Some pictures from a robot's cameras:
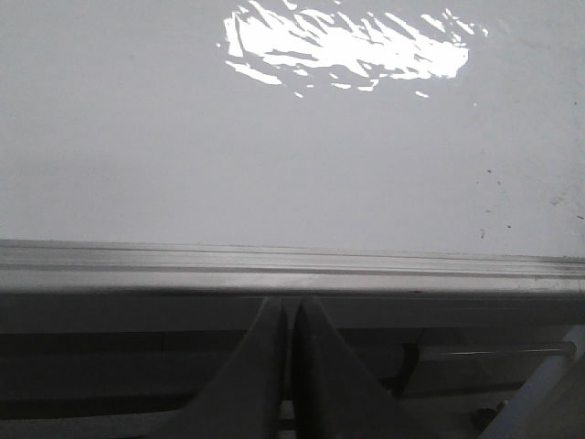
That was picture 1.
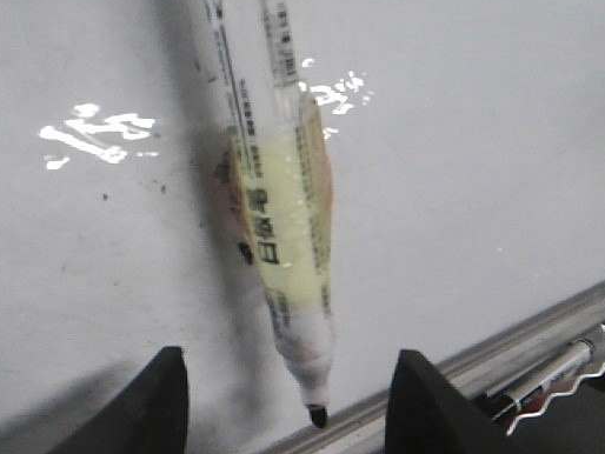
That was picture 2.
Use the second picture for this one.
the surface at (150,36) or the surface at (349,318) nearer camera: the surface at (150,36)
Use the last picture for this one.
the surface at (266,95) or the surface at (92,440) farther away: the surface at (266,95)
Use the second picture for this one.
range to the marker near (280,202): 12.4cm
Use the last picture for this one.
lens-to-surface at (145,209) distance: 13.6cm
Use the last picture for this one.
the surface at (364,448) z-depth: 19.5cm
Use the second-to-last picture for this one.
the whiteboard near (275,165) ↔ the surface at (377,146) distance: 5.1cm
